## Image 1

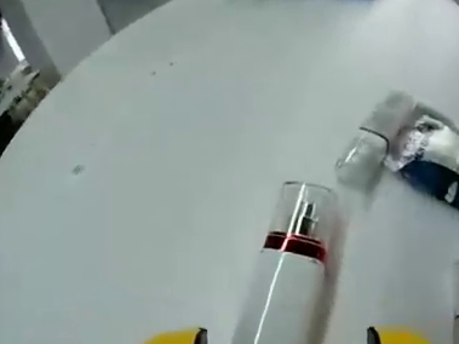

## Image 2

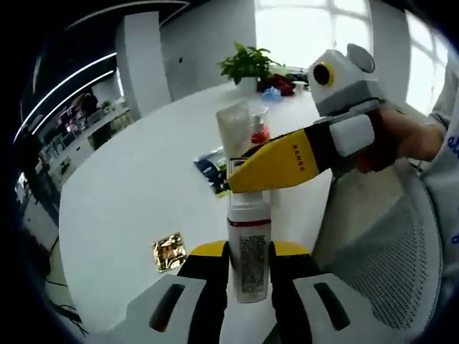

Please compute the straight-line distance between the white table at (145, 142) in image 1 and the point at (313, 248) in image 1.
~23.0 centimeters
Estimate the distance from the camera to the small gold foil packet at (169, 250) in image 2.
Roughly 22.0 centimeters.
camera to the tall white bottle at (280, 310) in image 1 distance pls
Around 11.7 centimeters.
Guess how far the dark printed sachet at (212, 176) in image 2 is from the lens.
The dark printed sachet at (212, 176) in image 2 sits about 34.4 centimeters away.
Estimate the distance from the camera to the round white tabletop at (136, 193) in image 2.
I'd estimate 32.1 centimeters.
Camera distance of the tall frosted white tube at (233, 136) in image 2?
16.6 centimeters or so.
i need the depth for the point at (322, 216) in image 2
It's about 24.9 centimeters away.
